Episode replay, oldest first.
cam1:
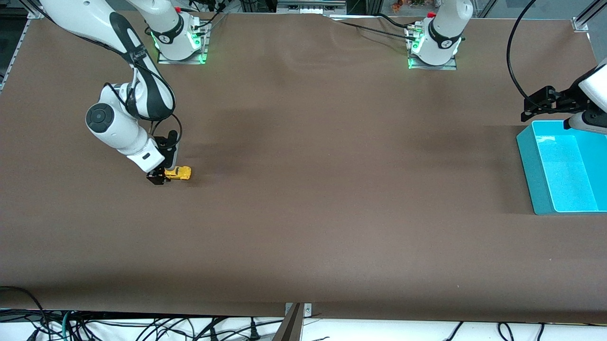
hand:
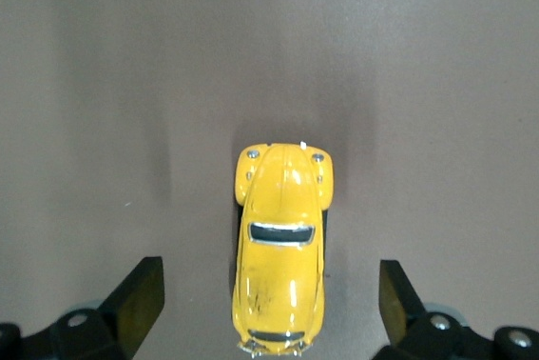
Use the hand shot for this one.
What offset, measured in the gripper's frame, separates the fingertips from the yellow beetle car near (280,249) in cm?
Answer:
0.3 cm to the right, then 1.0 cm up, then 0.4 cm back.
